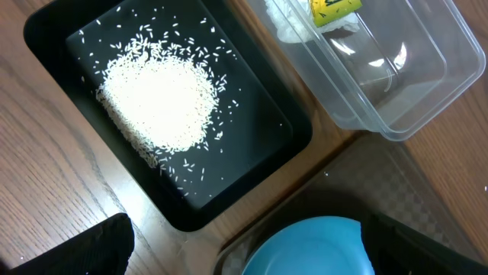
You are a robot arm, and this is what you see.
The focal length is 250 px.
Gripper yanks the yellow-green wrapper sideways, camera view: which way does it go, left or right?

left

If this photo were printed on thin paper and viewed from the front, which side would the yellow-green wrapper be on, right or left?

right

